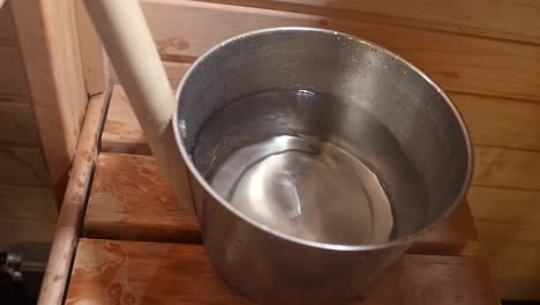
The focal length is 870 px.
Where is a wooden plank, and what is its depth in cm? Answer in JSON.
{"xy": [167, 218], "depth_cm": 78.0}
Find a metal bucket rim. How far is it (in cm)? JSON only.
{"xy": [292, 237], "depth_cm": 60.2}
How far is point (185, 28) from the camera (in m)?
0.839
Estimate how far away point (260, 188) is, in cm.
79.0
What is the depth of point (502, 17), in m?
0.830
